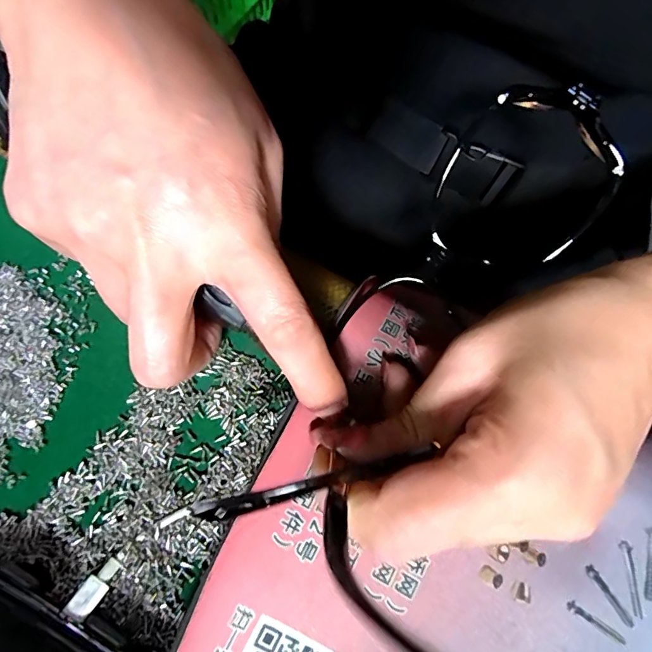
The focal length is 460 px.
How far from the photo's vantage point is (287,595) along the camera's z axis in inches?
6.74

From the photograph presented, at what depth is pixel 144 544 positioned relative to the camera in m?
0.175

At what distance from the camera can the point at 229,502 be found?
181 mm

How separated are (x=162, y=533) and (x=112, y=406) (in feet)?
0.183

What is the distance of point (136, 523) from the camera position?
17.9cm

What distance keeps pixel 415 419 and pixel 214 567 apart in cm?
8.8

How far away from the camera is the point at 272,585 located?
0.171m

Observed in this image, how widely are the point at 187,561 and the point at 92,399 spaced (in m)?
0.078

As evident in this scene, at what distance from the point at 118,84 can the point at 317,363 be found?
10.3 centimetres

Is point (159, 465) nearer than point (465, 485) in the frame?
No

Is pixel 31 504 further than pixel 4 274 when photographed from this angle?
No

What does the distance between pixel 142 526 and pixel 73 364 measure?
0.242 feet

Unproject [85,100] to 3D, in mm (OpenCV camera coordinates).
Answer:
(-70, -66, 134)

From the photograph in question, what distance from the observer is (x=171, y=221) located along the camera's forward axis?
137 mm

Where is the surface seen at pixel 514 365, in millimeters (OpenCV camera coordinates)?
(56, 12, 136)

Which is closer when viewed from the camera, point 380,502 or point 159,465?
point 380,502

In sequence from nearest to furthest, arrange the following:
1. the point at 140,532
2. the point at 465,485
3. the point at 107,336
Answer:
the point at 465,485
the point at 140,532
the point at 107,336

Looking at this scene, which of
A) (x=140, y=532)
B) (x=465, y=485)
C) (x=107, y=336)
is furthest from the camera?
(x=107, y=336)

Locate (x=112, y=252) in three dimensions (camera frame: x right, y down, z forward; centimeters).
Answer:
(-6.6, -2.3, 14.2)

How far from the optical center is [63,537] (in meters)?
0.180

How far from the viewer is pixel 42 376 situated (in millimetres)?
194

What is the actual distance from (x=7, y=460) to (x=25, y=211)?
0.110m

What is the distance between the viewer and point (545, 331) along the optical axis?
138 millimetres
